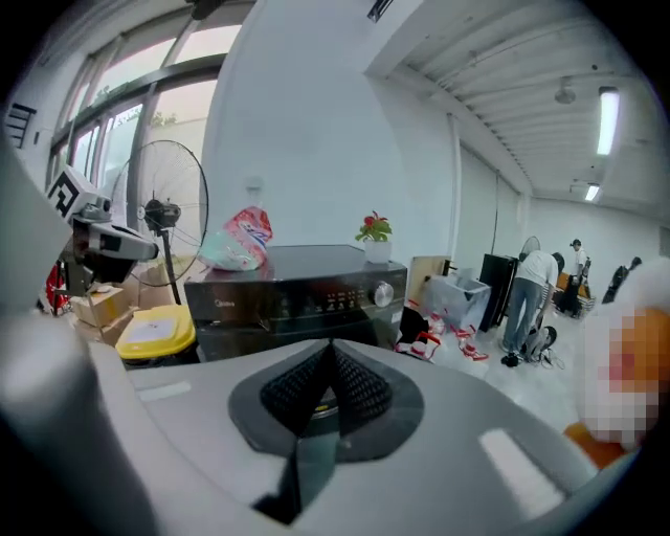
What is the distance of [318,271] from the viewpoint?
385 millimetres

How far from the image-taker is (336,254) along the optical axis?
1.937 feet

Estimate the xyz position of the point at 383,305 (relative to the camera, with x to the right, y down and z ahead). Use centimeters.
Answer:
(13.3, 11.0, 40.2)

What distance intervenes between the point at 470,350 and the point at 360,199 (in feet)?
3.832

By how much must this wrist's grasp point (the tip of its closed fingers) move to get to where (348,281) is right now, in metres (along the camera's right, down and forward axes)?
(0.042, -0.012, 0.268)

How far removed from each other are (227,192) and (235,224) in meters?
0.708

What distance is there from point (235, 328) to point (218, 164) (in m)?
1.051

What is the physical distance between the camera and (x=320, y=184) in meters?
1.006

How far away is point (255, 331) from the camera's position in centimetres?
33.6

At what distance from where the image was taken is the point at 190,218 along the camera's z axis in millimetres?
788

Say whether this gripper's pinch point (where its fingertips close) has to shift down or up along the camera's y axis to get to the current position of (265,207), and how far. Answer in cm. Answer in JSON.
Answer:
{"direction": "up", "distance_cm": 41.7}

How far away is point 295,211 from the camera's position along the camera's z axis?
3.306ft

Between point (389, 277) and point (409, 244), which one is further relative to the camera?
point (409, 244)

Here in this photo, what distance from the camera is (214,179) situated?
31.72 inches

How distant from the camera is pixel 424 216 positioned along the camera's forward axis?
132.0 centimetres

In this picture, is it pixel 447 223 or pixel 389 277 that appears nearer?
pixel 389 277

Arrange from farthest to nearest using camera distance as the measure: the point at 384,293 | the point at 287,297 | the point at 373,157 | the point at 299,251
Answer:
the point at 373,157 → the point at 299,251 → the point at 384,293 → the point at 287,297

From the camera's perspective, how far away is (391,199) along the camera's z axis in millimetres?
1179

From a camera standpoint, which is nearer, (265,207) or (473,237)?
(265,207)

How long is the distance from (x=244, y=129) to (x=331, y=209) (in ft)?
2.695

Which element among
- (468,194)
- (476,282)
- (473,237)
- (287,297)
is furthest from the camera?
(473,237)

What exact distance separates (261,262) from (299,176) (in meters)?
0.782

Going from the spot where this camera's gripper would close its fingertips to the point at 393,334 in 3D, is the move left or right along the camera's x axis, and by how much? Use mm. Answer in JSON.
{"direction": "right", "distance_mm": 203}

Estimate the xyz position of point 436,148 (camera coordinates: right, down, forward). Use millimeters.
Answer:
(1019, -1151, 1198)

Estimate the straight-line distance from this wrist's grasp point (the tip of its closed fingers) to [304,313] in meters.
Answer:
0.264

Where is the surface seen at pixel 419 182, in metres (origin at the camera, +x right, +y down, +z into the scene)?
(0.768, -0.727, 1.224)

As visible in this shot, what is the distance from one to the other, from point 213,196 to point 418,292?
1918mm
